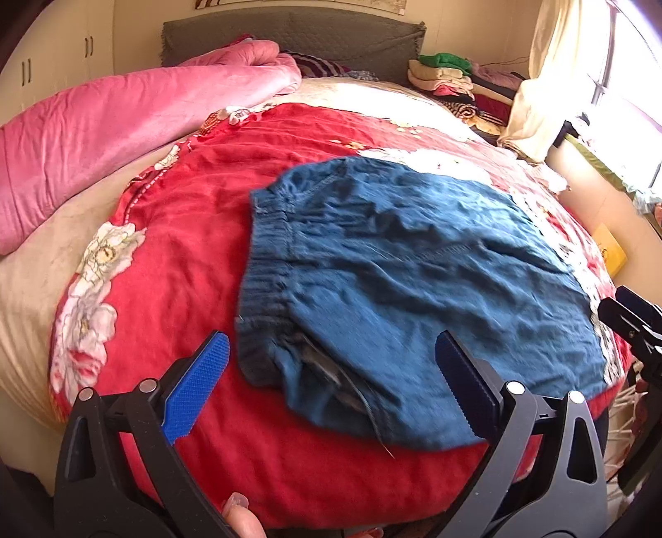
distance camera to point (349,140) (mm) = 440
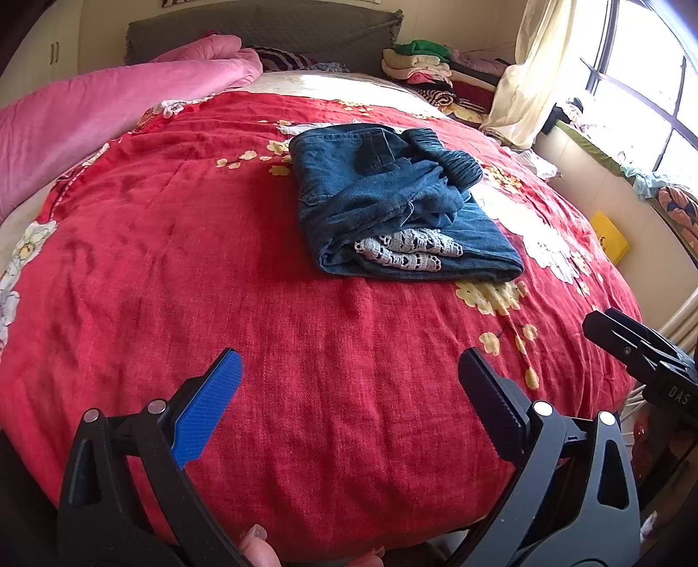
distance camera to point (128,345) (mm) = 118
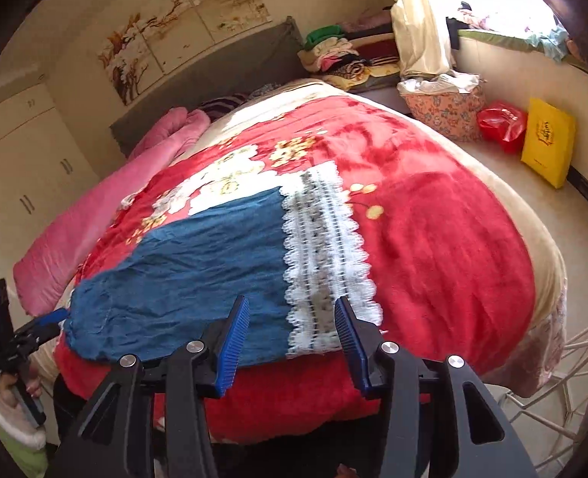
distance camera to point (312,397) (mm) = 136
